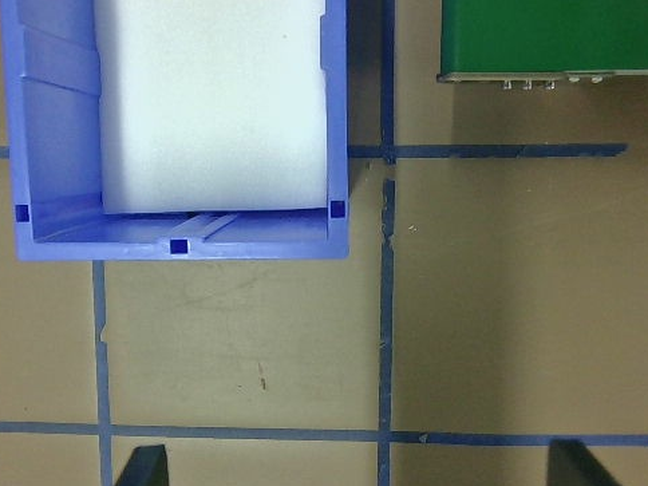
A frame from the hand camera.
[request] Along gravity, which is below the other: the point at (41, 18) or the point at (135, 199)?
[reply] point at (135, 199)
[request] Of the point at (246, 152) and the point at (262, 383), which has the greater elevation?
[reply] point at (246, 152)
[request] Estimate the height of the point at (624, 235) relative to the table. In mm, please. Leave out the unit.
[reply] 0
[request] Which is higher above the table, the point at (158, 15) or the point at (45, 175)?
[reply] point at (45, 175)
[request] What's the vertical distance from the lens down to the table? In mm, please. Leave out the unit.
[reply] 499
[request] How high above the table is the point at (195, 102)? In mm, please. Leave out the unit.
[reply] 34
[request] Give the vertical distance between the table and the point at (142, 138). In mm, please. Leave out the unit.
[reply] 36
